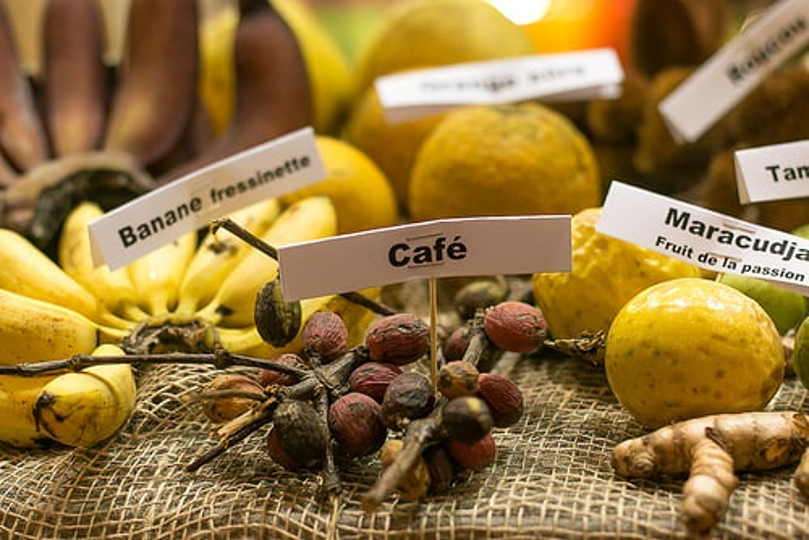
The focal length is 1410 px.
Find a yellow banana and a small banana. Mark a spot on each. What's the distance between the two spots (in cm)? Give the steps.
Yellow banana: pixel (308, 307), depth ≈ 44.0 cm
Small banana: pixel (266, 267), depth ≈ 45.9 cm
Offset across the image ≈ 2.0 cm
Depth offset = 45.9 − 44.0 = 1.9 cm
Distance = √(offset across the image² + depth offset²) = √(2.0² + 1.9²) = 2.8 cm
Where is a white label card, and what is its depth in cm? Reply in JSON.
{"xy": [424, 254], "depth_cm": 39.2}
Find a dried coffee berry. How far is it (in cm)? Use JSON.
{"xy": [301, 432], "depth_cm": 36.8}
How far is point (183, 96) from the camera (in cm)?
59.6
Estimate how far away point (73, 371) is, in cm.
39.0
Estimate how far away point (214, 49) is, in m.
0.686
